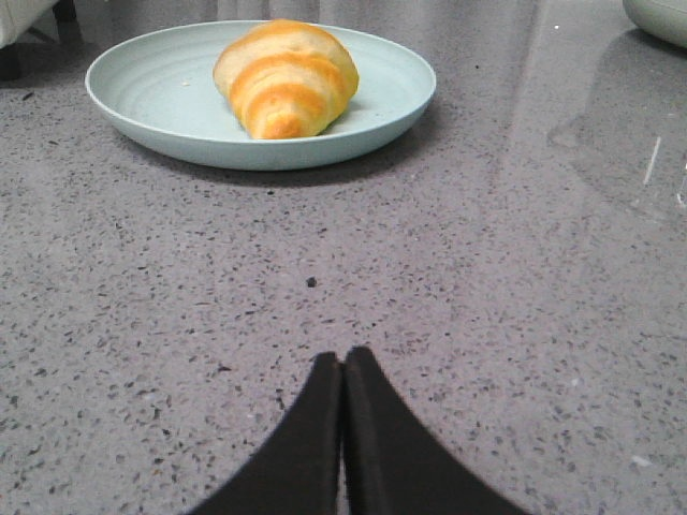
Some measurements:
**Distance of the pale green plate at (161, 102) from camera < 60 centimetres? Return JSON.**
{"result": true}

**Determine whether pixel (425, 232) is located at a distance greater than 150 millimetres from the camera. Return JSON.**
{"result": true}

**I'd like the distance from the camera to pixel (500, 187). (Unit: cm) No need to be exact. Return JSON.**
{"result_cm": 26}

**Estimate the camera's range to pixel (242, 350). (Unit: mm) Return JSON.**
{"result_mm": 173}

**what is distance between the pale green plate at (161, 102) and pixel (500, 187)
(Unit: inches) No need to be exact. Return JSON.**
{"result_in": 8}

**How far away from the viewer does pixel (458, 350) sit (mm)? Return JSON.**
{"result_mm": 177}

